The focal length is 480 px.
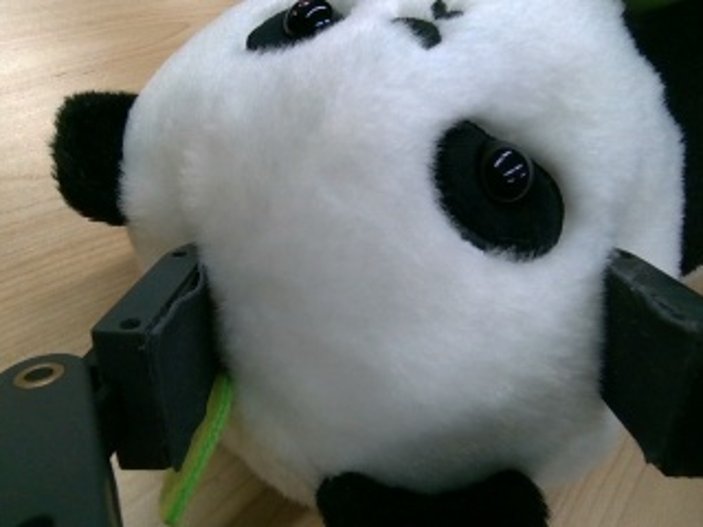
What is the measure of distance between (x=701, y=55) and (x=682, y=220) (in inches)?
1.35

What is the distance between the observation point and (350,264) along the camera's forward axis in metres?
0.076

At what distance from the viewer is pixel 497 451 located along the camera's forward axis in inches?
3.11

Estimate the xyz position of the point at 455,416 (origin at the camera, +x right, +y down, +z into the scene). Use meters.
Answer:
(0.016, 0.024, 0.076)

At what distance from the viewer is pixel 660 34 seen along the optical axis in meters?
0.095

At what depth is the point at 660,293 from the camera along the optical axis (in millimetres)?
71

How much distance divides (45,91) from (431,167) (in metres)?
0.182

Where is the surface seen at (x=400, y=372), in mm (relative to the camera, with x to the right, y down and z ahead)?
(8, 17, 74)

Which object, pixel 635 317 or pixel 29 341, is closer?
pixel 635 317

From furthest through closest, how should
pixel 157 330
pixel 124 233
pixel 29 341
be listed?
pixel 124 233, pixel 29 341, pixel 157 330

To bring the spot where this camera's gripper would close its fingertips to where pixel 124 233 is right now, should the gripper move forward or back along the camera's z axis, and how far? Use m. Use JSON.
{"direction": "forward", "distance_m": 0.046}

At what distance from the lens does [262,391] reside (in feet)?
0.290

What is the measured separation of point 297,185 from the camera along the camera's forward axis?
0.257 ft

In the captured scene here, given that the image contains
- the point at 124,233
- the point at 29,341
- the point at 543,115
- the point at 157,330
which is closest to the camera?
the point at 157,330

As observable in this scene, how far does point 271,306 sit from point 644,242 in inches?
2.74

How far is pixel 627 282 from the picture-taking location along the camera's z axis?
0.076m

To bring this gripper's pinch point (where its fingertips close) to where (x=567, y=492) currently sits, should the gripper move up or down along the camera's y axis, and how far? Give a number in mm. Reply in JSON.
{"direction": "down", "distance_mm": 63}

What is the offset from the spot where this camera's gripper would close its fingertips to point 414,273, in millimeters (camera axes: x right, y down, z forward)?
(1, -5, -37)

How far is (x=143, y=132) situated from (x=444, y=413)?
8.2cm

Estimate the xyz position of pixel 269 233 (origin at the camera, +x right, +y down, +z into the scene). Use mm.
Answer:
(-14, -5, 81)

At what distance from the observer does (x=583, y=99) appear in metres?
0.090

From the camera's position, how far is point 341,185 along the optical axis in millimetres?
81

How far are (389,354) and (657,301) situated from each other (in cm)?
4.0

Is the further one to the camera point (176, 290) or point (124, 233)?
point (124, 233)

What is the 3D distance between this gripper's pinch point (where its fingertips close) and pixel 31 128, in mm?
153

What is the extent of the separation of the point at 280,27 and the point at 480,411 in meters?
0.078

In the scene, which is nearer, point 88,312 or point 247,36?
point 247,36
